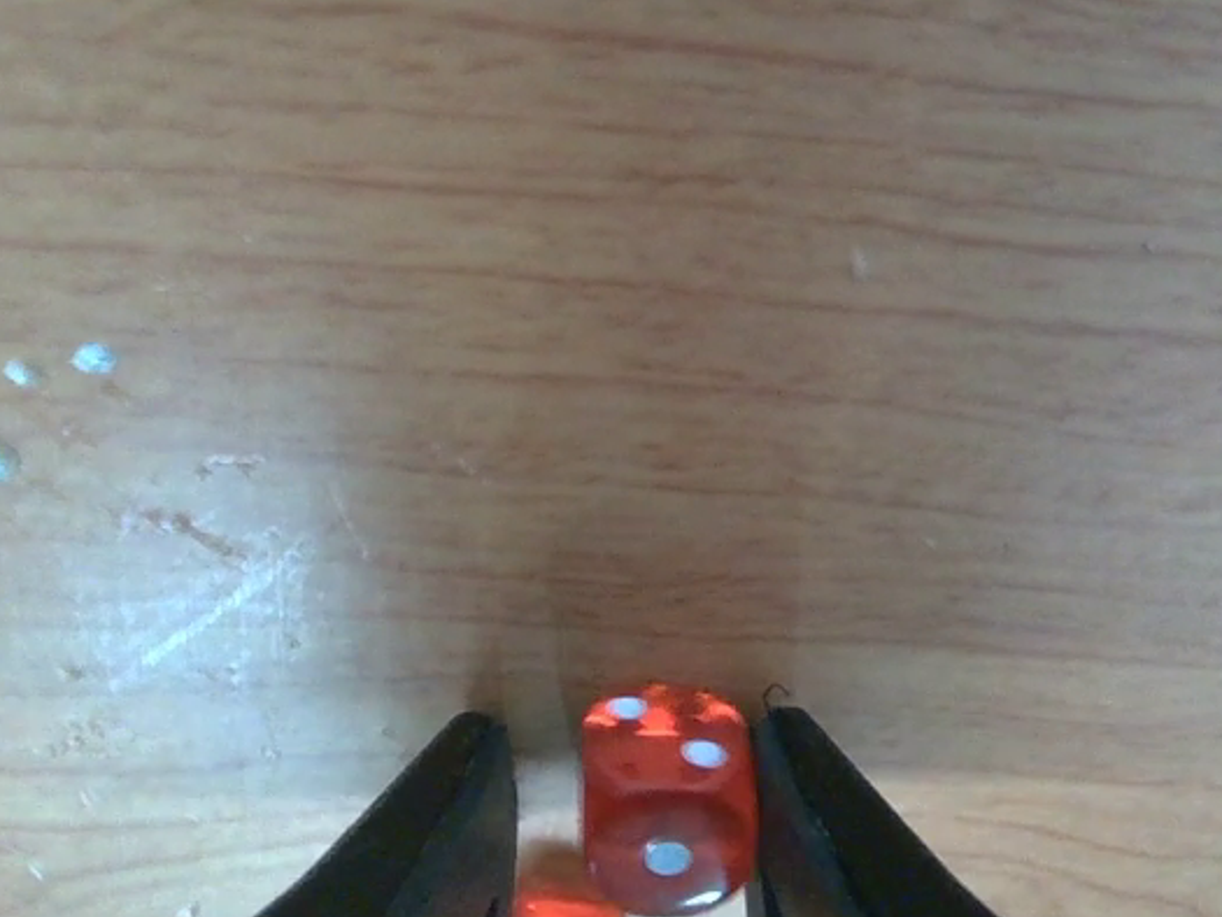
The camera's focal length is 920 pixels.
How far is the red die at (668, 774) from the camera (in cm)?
8.4
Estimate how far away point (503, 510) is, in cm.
8.7
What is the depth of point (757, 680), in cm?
9.4
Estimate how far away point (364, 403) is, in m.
0.082
